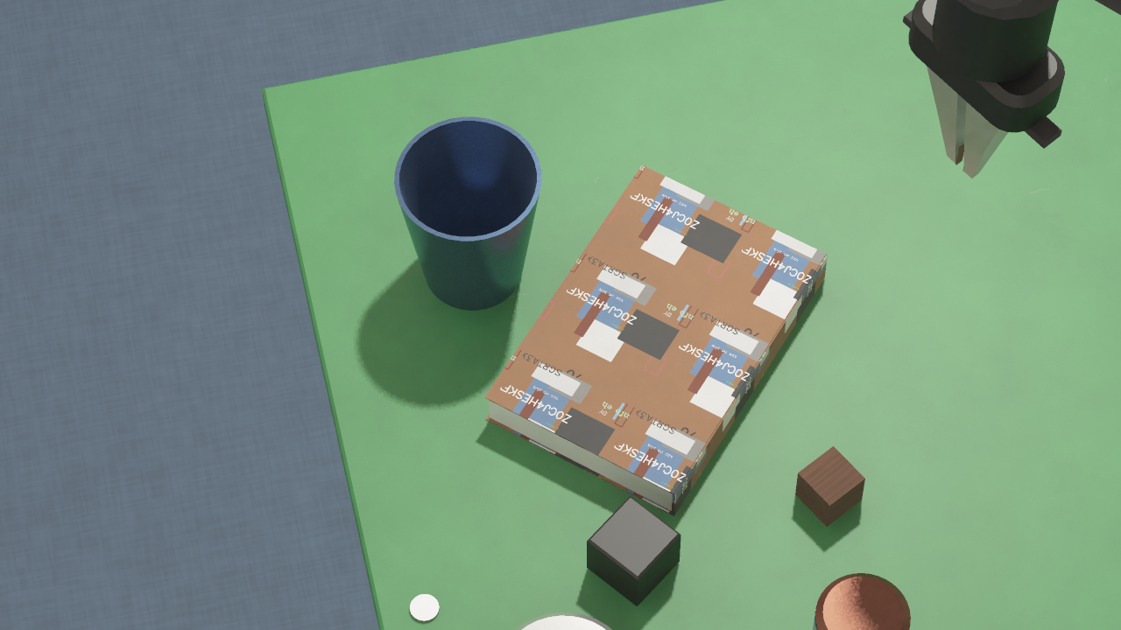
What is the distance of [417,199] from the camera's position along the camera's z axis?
2027 mm

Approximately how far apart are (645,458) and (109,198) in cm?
111.2

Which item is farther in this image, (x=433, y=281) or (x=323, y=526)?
(x=323, y=526)

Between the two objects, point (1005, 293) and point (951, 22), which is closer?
point (951, 22)

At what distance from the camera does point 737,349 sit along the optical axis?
79.05 inches

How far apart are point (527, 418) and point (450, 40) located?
1114 mm

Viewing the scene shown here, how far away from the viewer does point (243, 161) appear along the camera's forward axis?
2.98 meters

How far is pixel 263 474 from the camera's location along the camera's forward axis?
2.82m

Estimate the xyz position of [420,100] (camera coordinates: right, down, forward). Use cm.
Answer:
(-9.2, -14.2, 213.8)

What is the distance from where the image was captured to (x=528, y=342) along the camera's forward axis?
2.01 meters

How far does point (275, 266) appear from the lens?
2.92m

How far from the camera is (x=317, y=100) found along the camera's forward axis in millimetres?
2139

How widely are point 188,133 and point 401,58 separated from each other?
0.21 metres

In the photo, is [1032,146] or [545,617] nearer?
[545,617]

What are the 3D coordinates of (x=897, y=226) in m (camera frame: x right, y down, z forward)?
(0.216, -0.057, 2.086)

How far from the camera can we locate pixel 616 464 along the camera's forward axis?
1968mm

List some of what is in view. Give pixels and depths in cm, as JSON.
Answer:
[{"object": "book", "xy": [656, 339], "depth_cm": 201.2}, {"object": "coin", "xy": [424, 607], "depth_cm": 195.1}]

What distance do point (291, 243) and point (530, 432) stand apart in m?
0.97
